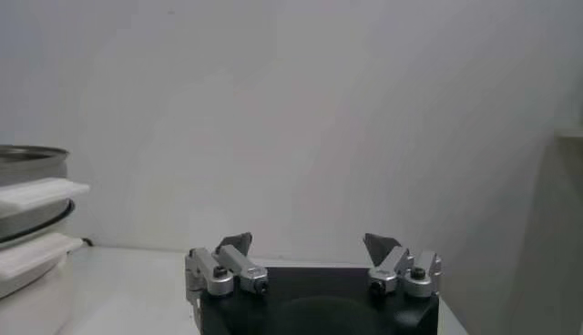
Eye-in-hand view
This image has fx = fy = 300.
[request] What's the camera's distance to point (166, 222)? Tell me briefly.
[reply] The camera is separated from point (166, 222) by 609 millimetres.
[request] I want to know how far point (222, 139) is from the camera. Tell me briefly.
[reply] Point (222, 139) appears at a camera distance of 581 millimetres.
[request] Could you estimate how far point (511, 21) is from the camera? Tell me briefly.
[reply] The scene depth at point (511, 21) is 511 millimetres.
[request] depth from camera for point (485, 28)
Tell me briefly.
[reply] Along the camera's viewing axis, point (485, 28) is 514 millimetres out.
